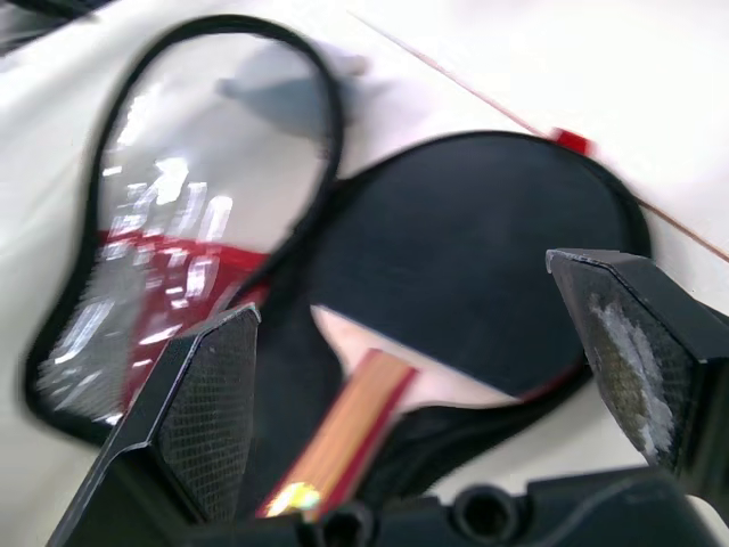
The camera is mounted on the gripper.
depth at point (498, 117) = 30.5 cm
spatial distance point (701, 335) to point (661, 381) = 0.9 cm
more distant: point (661, 381) or point (251, 276) = point (251, 276)
point (701, 335) distance from lens = 6.1 cm
point (83, 425) distance to camera = 22.0 cm
point (498, 465) distance from viewpoint = 18.1 cm
